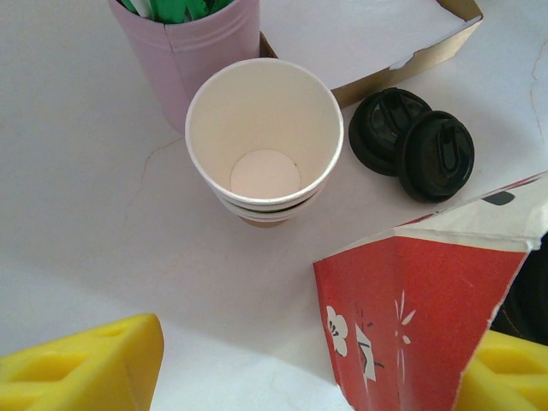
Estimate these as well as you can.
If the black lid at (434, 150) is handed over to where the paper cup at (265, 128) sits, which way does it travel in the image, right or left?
left
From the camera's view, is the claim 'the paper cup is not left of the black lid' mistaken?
yes
